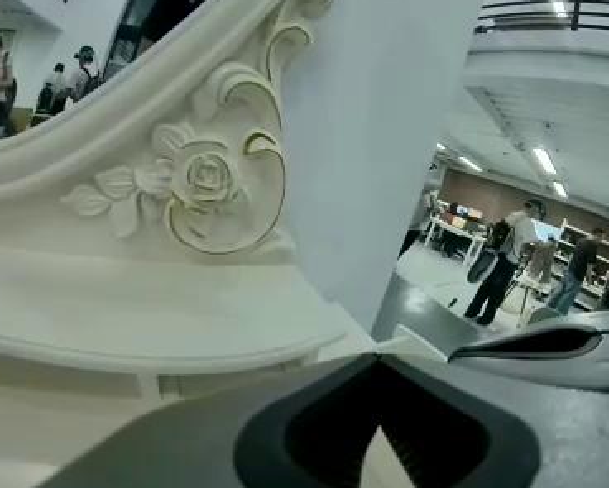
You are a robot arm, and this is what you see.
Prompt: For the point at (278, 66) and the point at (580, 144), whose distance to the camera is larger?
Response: The point at (580, 144) is farther.

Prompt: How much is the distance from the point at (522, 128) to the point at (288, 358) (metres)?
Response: It's about 4.257 meters.

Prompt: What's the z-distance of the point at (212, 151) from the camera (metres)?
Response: Roughly 0.226 meters.

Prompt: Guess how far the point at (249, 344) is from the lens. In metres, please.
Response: Somewhere near 0.190 meters.

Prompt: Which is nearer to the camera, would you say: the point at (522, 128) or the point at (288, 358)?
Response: The point at (288, 358) is closest.

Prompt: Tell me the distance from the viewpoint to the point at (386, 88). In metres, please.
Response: Somewhere near 0.337 meters.

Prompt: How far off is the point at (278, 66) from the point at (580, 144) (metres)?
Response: Around 4.276 meters, point to point.

